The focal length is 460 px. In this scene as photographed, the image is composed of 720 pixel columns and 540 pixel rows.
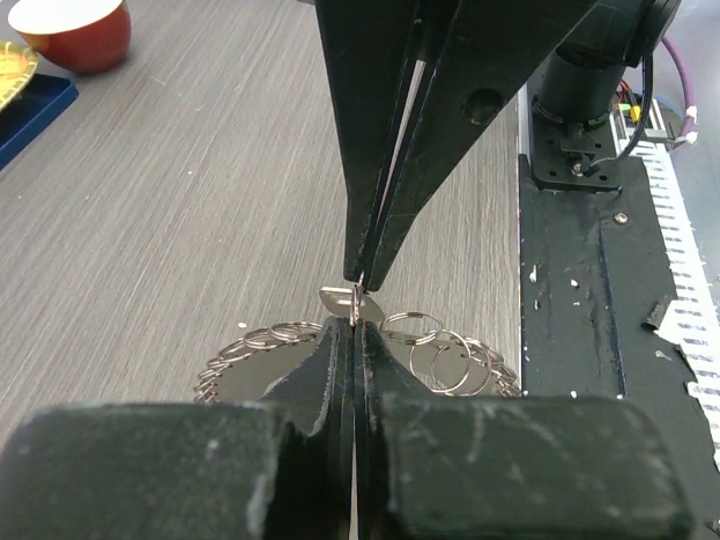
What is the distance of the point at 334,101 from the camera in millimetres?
105

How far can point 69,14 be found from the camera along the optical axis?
1.650 feet

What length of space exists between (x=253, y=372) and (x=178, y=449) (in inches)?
5.92

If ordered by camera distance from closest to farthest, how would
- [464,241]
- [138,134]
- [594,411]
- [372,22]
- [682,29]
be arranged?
[594,411] → [372,22] → [464,241] → [138,134] → [682,29]

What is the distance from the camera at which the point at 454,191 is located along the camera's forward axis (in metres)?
0.380

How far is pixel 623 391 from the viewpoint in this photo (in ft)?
0.900

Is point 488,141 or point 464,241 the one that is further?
point 488,141

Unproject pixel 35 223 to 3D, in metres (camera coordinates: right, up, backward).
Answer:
(-0.277, 0.039, -0.385)

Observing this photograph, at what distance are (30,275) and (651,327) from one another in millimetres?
454

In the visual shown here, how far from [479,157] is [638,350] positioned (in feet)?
0.669

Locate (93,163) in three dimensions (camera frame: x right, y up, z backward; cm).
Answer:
(-25.1, 10.0, -42.5)

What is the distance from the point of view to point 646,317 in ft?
0.983

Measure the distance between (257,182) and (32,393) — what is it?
226mm

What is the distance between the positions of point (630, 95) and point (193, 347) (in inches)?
18.17

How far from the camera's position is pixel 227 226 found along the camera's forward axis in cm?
37.1

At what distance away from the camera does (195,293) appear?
334 mm

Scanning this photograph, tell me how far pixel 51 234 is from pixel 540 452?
1.444ft

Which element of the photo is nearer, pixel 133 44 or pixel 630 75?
pixel 630 75

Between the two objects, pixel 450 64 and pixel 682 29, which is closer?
pixel 450 64

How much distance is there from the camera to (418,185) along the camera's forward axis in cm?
11.9

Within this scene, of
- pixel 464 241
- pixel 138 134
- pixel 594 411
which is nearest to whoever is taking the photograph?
pixel 594 411

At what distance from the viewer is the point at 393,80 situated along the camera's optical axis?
9.7 centimetres

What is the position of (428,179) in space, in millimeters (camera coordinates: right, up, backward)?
(18, 23, -117)
